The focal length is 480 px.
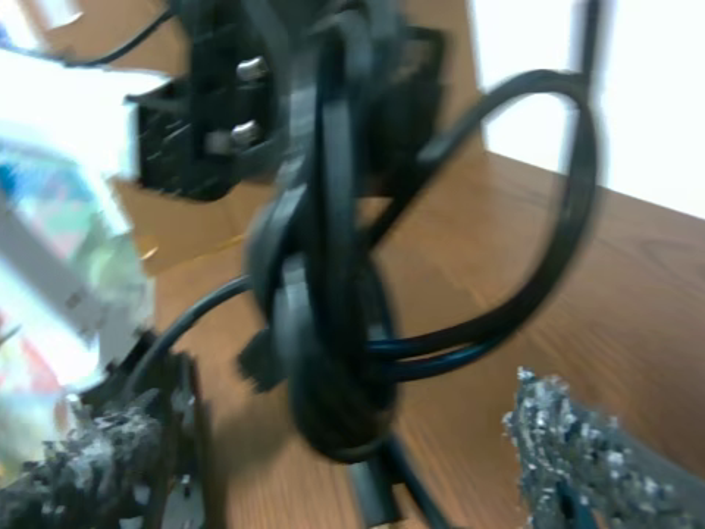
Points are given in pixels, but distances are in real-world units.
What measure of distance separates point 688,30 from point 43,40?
3.058ft

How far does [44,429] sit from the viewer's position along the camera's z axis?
3.359 feet

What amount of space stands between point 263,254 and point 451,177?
1019 millimetres

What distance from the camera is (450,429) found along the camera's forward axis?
0.49 m

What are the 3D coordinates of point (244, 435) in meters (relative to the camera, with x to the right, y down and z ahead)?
(-0.124, 0.196, 0.541)

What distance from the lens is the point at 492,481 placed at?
1.405ft

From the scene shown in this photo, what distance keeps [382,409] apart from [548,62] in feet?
3.04

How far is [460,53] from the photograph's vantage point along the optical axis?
101.9 centimetres

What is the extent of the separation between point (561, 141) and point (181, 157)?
828 mm

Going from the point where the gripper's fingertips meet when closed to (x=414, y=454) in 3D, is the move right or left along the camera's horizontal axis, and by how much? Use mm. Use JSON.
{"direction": "right", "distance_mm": 65}

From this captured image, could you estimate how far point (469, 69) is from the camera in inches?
41.00

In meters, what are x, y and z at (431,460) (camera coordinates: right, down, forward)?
(0.075, 0.188, 0.460)

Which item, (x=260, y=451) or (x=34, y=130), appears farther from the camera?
(x=260, y=451)

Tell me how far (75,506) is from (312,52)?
0.304 feet

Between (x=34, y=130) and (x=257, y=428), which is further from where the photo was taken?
(x=257, y=428)

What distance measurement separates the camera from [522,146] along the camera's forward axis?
102.1 centimetres

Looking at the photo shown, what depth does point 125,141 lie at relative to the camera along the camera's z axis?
0.27m

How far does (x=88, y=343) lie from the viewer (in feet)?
1.32

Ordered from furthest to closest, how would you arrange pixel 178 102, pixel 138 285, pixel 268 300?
pixel 138 285 > pixel 178 102 > pixel 268 300

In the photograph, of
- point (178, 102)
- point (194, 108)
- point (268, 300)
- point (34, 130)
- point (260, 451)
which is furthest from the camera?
point (260, 451)

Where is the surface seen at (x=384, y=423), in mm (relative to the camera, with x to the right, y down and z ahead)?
(7, 36, 107)

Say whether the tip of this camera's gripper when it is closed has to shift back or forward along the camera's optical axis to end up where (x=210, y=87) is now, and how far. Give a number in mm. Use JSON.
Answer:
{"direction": "forward", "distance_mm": 85}

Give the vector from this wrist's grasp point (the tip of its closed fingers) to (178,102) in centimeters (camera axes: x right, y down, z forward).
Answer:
(-9.1, -12.3, 16.1)

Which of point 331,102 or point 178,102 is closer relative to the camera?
point 331,102

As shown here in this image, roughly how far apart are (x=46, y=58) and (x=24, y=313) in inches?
8.24

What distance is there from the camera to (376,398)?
10.6cm

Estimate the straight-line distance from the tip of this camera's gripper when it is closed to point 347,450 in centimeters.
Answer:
1.1
